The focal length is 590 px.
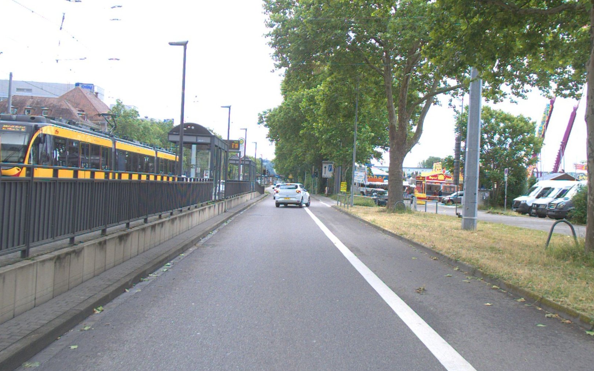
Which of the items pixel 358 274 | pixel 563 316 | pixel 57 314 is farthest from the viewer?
pixel 358 274

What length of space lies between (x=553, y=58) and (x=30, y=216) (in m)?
15.4

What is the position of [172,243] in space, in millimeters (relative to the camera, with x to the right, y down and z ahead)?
(-2775, 1235, 13273)

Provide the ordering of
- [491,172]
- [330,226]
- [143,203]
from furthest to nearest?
[491,172] > [330,226] > [143,203]

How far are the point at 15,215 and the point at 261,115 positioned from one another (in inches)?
2798

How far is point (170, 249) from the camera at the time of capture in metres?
12.1

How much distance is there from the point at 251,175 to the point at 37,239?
4220 centimetres

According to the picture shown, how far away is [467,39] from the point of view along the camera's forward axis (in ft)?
49.1

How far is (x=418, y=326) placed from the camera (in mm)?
6524

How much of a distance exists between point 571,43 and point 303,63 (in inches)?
709

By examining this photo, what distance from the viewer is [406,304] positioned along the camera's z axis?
24.9 feet

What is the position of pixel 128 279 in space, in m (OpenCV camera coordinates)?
(-2.39, 1.27, 8.41)

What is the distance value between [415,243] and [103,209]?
8.58 m

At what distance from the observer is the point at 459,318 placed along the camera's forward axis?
22.5ft

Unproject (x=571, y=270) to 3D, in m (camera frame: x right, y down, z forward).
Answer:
(4.75, 1.41, 10.21)

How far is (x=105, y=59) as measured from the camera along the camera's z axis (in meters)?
21.6

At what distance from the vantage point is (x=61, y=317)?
6.01m

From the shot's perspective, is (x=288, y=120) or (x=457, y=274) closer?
(x=457, y=274)

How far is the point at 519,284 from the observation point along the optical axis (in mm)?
8570

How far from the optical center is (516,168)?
5349 centimetres

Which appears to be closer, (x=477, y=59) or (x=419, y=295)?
(x=419, y=295)

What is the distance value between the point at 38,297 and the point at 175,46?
11818mm

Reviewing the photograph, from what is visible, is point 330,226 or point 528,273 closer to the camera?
point 528,273
